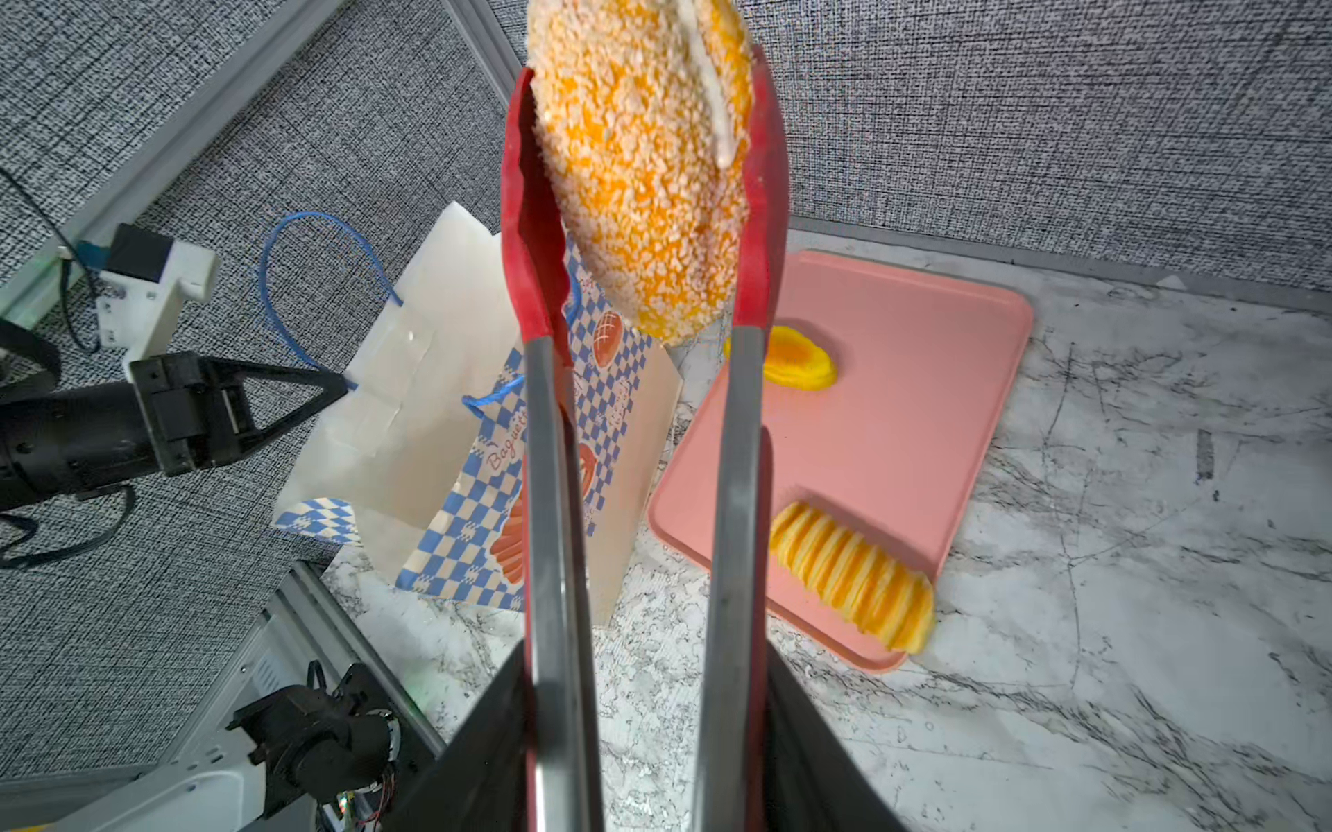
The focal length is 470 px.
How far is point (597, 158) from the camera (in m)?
0.106
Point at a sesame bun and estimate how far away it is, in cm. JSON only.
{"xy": [640, 84], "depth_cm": 9.9}
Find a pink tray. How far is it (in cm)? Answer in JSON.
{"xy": [881, 443], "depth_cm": 46.4}
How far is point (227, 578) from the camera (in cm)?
63.6
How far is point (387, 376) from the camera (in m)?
0.392
